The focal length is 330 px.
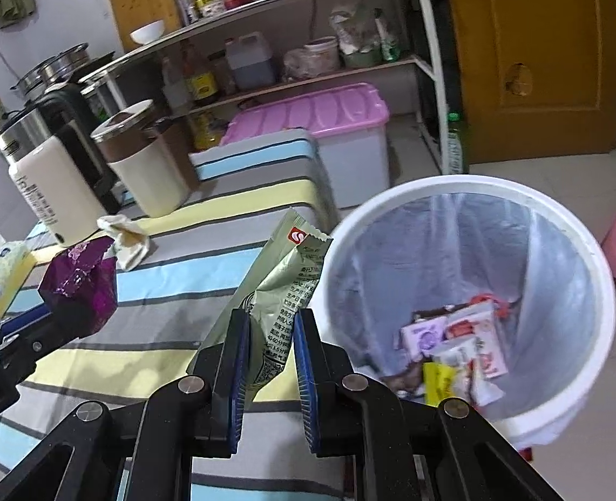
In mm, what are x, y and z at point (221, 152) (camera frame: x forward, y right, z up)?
(486, -132, 151)

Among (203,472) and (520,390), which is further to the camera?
(520,390)

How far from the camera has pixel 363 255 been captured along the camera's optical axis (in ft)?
1.007

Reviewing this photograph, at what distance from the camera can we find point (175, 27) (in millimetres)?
1031

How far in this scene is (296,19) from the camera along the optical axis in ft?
3.567

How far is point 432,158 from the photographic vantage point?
1225mm

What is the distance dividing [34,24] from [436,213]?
1974 millimetres

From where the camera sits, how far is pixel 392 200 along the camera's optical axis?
305 millimetres

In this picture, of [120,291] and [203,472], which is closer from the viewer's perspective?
[203,472]

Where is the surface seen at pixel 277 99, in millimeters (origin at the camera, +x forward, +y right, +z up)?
(1232, -112, 602)

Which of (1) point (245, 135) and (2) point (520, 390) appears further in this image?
(1) point (245, 135)

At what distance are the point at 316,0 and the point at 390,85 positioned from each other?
1.524ft

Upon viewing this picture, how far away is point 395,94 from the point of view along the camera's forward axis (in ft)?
4.189

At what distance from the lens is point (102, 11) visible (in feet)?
3.257

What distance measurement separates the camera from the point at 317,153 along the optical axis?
1.517ft

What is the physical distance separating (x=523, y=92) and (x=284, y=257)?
4.068 ft

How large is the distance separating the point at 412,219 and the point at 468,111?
93.7 centimetres

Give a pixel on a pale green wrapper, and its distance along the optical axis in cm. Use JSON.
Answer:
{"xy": [289, 290], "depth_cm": 12.8}
